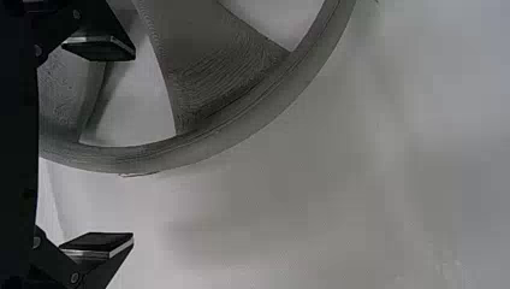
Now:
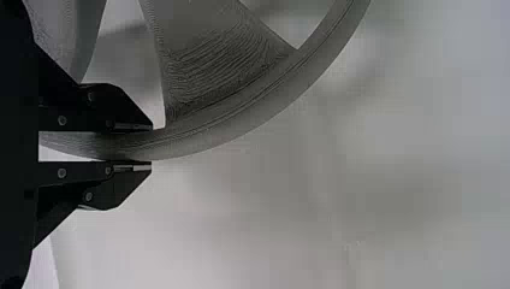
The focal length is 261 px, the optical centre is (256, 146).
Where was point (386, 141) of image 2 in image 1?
[480, 123]
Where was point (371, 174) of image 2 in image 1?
[463, 169]
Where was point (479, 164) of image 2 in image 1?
out of view
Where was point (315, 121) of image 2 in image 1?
[379, 107]
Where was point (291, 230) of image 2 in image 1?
[362, 250]
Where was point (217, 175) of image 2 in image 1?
[259, 187]
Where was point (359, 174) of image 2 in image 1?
[446, 170]
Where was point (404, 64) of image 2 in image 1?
[497, 17]
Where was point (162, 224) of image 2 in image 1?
[198, 252]
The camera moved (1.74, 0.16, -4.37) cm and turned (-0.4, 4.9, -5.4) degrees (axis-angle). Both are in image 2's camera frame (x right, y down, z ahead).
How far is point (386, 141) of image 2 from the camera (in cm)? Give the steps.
Same point in image 1: (480, 123)
Lens distortion: small
Without the rotation = (480, 123) rotated by (0.4, -4.9, 5.4) degrees = (445, 142)
Shift in x = 445 - 386 = 59 px
Pixels from centre = 445 - 256 = 189 px
Depth = (focal length · move right - pixels from centre · move ahead) / shift = (261 · 1.74 - 189 · (-4.37)) / 59 = (454.14 - (-825.93)) / 59 = 1280.07 / 59 = 21.7 cm
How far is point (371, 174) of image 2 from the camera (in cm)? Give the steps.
Same point in image 1: (463, 169)
Lens distortion: small
Without the rotation = (463, 169) rotated by (0.4, -4.9, 5.4) degrees = (426, 183)
Shift in x = 426 - 371 = 55 px
Pixels from centre = 426 - 256 = 170 px
Depth = (focal length · move right - pixels from centre · move ahead) / shift = (261 · 1.74 - 170 · (-4.37)) / 55 = (454.14 - (-742.9)) / 55 = 1197.04 / 55 = 21.8 cm
